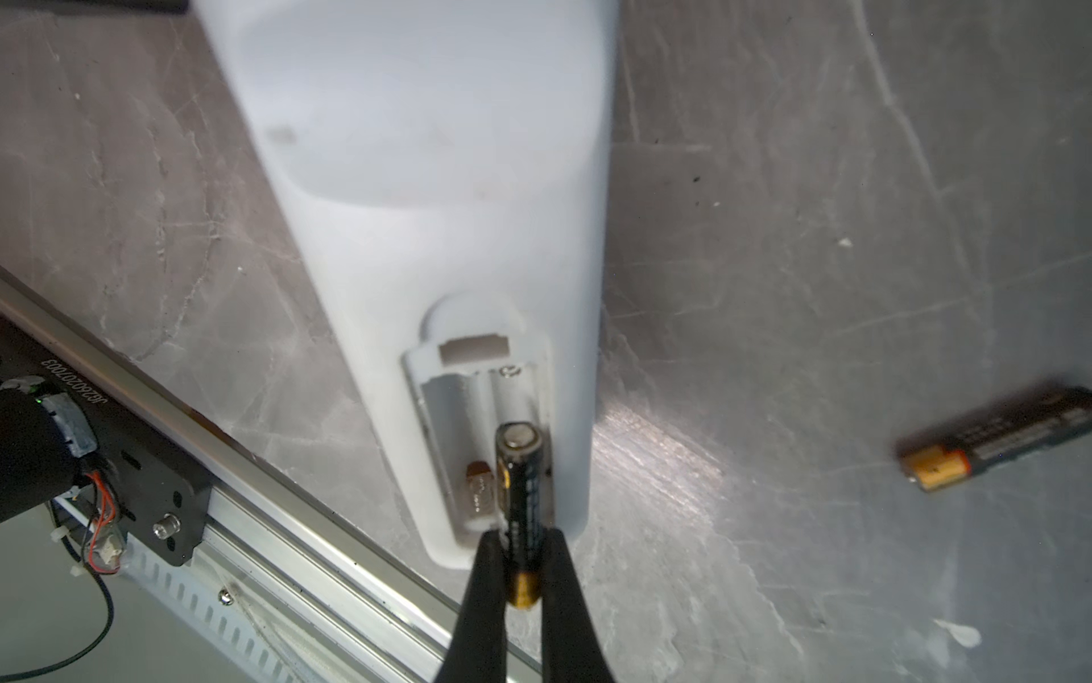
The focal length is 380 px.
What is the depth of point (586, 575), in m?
0.16
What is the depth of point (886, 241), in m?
0.11
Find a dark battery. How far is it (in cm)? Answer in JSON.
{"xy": [517, 435], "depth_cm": 7.9}
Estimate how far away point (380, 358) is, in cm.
6.5
